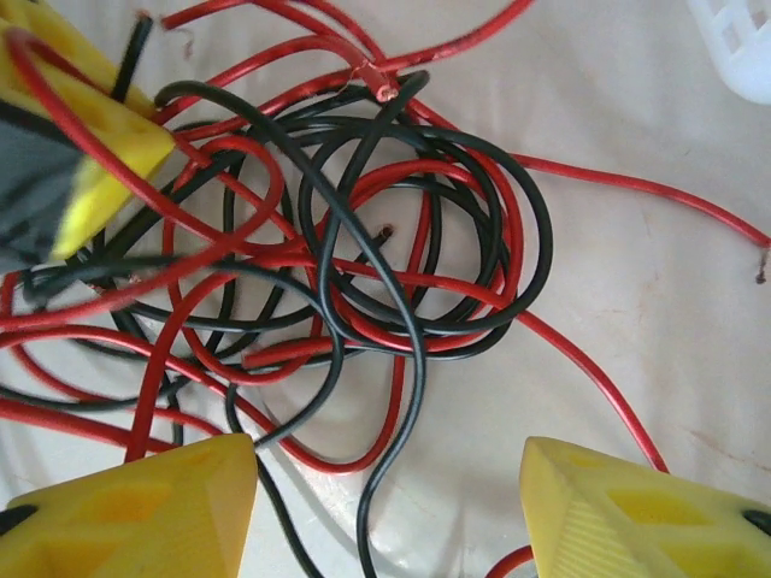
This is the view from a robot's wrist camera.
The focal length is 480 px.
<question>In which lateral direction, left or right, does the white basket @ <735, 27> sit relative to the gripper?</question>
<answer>Right.</answer>
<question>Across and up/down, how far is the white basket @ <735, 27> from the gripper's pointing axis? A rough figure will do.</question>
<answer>Right: 8cm and up: 8cm.</answer>
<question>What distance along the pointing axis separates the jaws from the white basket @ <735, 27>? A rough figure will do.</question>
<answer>6cm.</answer>
